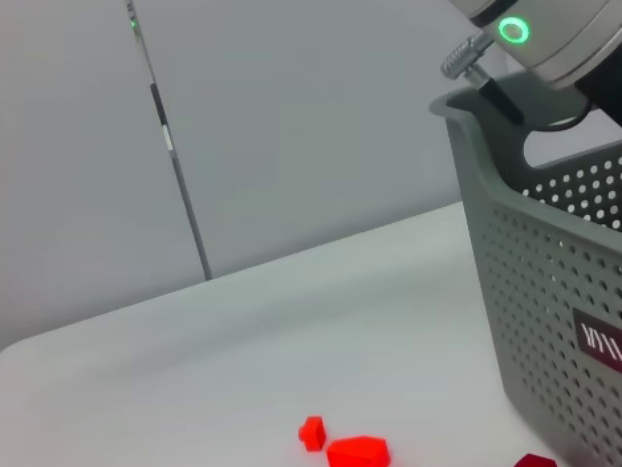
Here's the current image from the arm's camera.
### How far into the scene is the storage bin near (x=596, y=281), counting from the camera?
In camera coordinates, the storage bin near (x=596, y=281) has a depth of 35.1 centimetres.

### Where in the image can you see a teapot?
I can't answer that: there isn't a teapot in the photo.

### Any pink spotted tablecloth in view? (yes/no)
no

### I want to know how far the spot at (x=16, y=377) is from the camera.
From where the picture was taken, the spot at (x=16, y=377) is about 74.4 centimetres away.

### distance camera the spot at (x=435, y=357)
Measured from the camera, the spot at (x=435, y=357) is 60.1 centimetres away.

